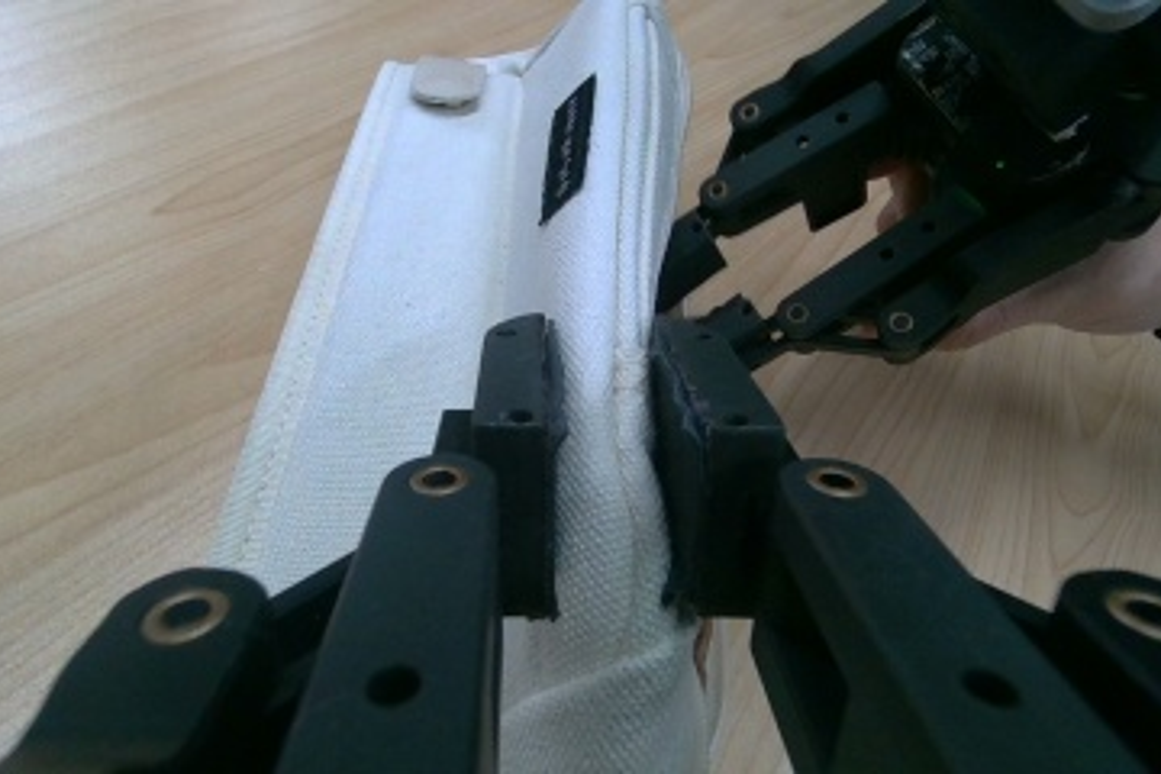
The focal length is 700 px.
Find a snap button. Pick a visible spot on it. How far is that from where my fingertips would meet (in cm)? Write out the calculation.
Where the fingertips would meet: pixel (617, 400), depth: about 11.2 cm
Snap button: pixel (449, 82), depth: about 24.7 cm
Ahead = object depth - fingertip depth = 24.7 - 11.2 = 13.5 cm
Right of the fingertips: about -4.7 cm
Down from the fingertips: about -11.0 cm
Total distance = sqrt(ahead^2 + right^2 + down^2) = sqrt(13.5^2 + (-4.7)^2 + (-11.0)^2) = 18.0 cm
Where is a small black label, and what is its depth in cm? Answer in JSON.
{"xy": [565, 146], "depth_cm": 16.4}
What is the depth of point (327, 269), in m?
0.21
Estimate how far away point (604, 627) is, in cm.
9.2
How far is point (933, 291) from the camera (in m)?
0.15
